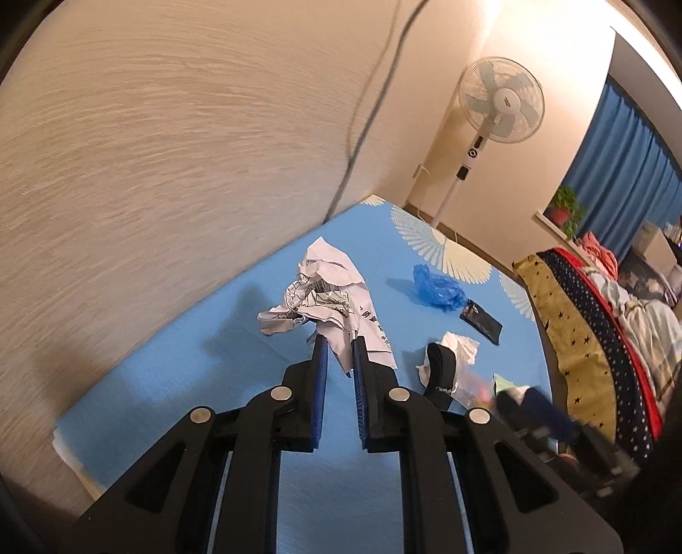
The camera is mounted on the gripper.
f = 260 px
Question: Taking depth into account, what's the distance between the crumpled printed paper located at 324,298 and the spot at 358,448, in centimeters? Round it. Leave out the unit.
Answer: 13

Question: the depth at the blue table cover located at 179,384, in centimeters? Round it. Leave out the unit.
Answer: 15

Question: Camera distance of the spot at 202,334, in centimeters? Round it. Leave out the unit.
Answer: 19

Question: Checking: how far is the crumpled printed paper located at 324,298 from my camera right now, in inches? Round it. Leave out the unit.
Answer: 6

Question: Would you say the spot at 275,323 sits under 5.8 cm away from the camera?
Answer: no

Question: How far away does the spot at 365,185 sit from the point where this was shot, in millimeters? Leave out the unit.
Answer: 512

